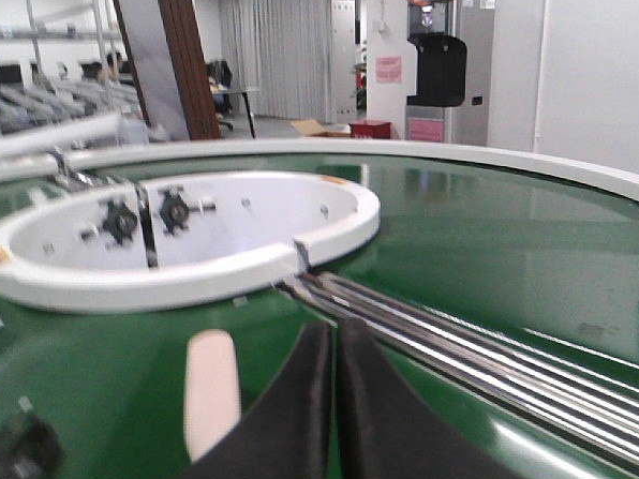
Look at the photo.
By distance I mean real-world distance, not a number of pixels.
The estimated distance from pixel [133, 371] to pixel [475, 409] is 31.7 cm.
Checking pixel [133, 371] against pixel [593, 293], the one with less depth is pixel [133, 371].
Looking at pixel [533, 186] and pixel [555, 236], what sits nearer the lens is pixel [555, 236].
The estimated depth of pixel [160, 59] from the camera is 207.7 cm.
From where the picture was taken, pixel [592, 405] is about 43.8 cm away.
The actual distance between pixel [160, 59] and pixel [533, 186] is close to 154.4 cm.
